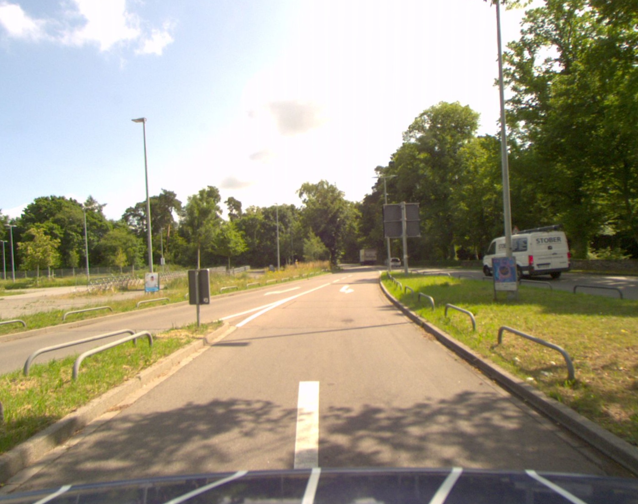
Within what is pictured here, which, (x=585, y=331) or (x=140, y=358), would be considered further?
(x=585, y=331)

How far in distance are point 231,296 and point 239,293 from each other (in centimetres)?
77

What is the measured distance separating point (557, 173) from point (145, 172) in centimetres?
2596

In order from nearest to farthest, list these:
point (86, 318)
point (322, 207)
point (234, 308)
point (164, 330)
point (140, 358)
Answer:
point (140, 358)
point (164, 330)
point (86, 318)
point (234, 308)
point (322, 207)

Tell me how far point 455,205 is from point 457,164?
10866 millimetres

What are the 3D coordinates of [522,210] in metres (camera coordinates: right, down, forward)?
(18.44, -3.69, 37.97)

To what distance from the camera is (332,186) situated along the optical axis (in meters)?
64.9

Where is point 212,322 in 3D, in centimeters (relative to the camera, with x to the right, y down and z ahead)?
(-292, 194, 1146)

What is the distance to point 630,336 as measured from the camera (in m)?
6.78

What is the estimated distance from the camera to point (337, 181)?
6547 cm

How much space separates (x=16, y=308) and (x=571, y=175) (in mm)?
33713

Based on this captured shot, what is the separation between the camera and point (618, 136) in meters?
24.2

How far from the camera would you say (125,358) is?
21.4 feet

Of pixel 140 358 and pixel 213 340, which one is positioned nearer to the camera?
pixel 140 358

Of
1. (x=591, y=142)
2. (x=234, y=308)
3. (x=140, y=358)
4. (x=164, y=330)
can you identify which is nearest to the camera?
(x=140, y=358)

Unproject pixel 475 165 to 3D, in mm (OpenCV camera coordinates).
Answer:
(17288, -9533, 46488)

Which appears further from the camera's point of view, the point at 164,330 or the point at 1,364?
the point at 164,330

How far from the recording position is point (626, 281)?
18.2 meters

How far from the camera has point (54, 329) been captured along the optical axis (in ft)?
37.0

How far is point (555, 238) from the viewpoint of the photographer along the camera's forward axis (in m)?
18.7

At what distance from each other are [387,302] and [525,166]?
81.2 feet

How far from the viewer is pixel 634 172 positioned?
24.2 metres

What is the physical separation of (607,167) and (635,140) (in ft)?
5.84
